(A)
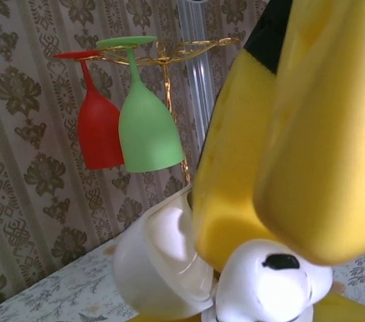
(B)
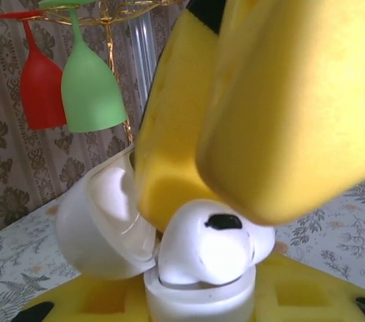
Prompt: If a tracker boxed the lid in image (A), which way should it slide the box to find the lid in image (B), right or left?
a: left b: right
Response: a

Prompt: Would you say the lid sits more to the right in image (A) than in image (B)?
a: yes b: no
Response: a

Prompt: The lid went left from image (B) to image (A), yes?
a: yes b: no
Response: b

